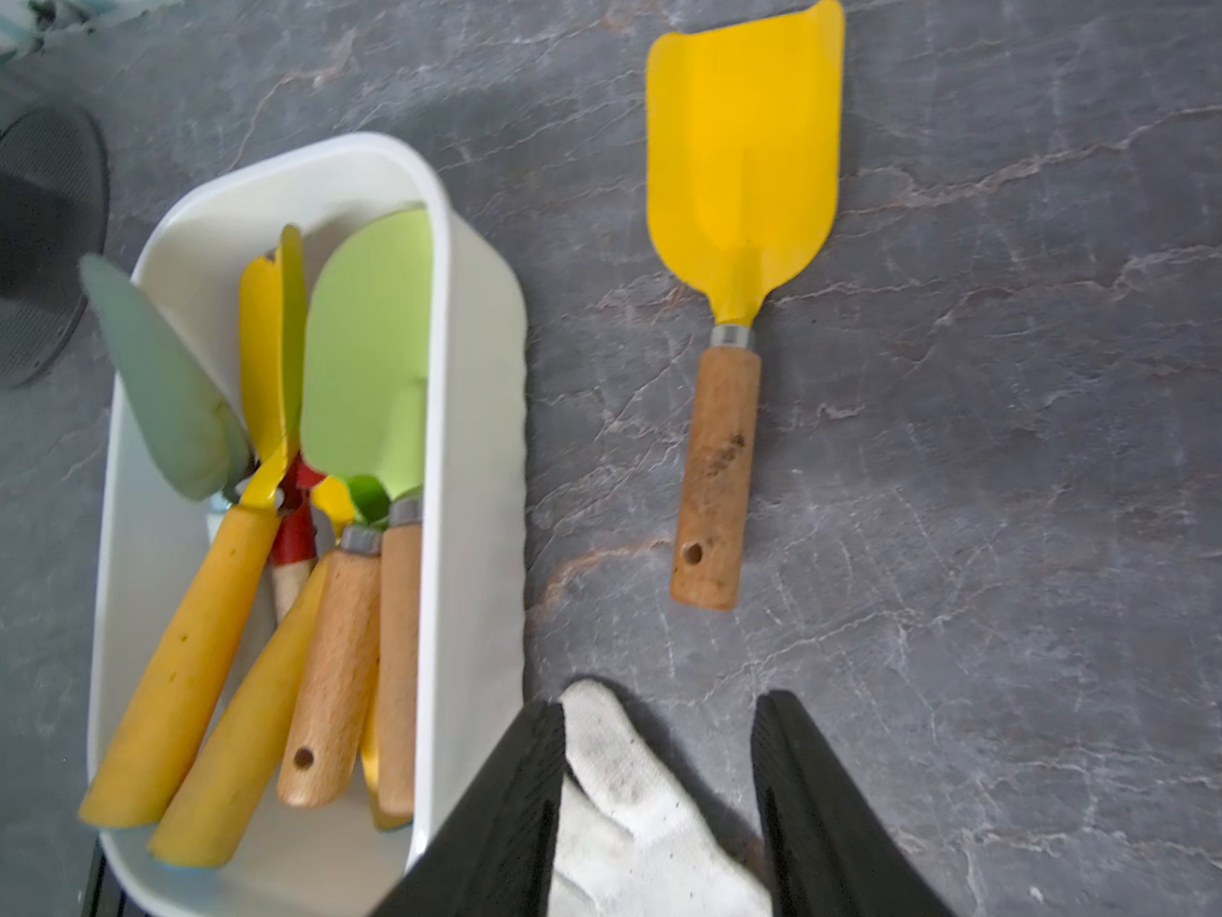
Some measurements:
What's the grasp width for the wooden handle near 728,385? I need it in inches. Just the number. 0.8
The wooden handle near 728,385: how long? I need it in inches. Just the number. 3.1
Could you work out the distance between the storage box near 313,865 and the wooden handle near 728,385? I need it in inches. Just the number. 8.5
